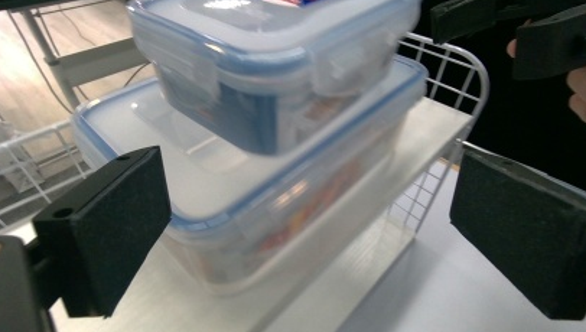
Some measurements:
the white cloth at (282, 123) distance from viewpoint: White cloth not found
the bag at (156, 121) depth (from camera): Can't see any bag
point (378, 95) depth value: 7.3 inches
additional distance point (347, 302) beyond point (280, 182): 8.2 inches
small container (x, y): (272, 61)
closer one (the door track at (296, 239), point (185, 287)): No door track visible
